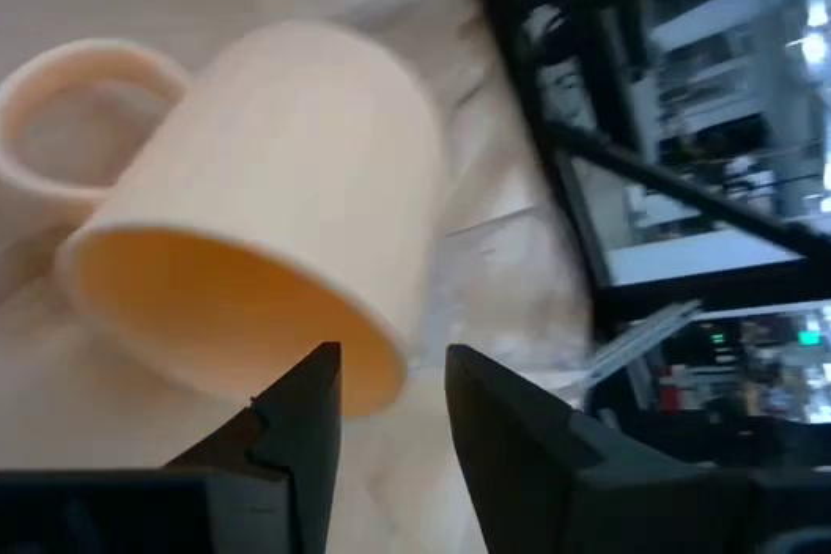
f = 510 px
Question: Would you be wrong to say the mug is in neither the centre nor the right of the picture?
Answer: no

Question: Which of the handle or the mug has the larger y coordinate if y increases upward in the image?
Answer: the handle

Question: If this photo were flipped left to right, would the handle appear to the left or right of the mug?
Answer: right

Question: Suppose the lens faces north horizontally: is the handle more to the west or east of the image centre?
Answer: west

